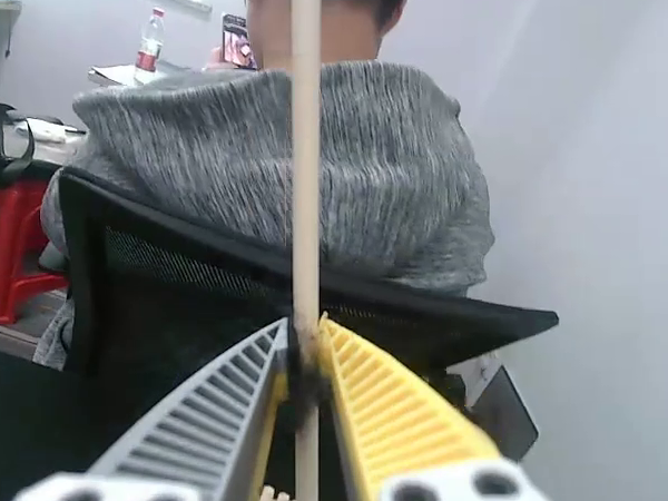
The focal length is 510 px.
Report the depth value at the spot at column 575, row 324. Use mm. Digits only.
1302
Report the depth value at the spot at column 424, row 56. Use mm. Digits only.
1738
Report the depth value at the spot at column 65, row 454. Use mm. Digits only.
375
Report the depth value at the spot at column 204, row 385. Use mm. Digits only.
100
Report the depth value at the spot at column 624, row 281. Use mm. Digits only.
1201
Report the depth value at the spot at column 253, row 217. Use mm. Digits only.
407
